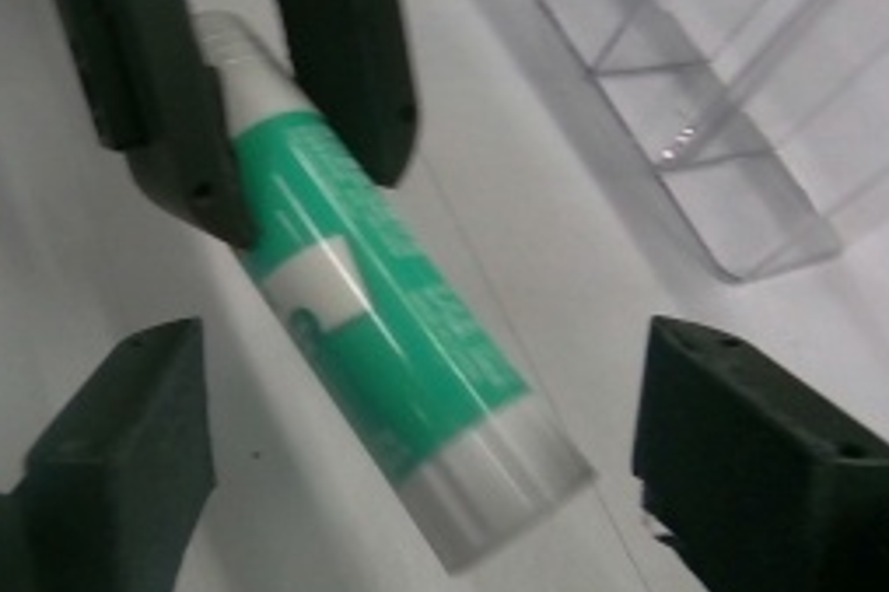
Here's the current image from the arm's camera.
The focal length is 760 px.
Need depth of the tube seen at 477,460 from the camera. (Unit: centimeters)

Somewhere near 9.8 centimeters.

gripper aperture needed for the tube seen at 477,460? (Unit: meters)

Roughly 0.023 meters.

